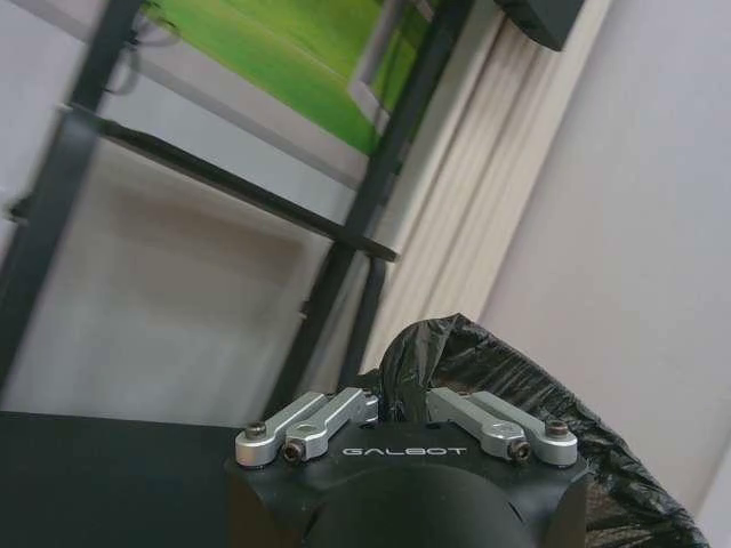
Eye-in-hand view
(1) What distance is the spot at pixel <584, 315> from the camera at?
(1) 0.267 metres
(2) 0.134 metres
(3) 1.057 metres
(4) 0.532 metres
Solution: (3) 1.057 metres
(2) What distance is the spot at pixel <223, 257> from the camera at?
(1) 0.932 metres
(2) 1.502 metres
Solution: (1) 0.932 metres
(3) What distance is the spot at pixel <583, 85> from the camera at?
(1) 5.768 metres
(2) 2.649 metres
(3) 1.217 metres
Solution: (3) 1.217 metres
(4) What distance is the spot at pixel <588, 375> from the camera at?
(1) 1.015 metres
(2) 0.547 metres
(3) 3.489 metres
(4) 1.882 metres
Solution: (1) 1.015 metres
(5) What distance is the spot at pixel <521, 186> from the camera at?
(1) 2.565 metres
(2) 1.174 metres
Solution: (2) 1.174 metres
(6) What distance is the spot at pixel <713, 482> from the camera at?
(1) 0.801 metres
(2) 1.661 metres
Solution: (1) 0.801 metres
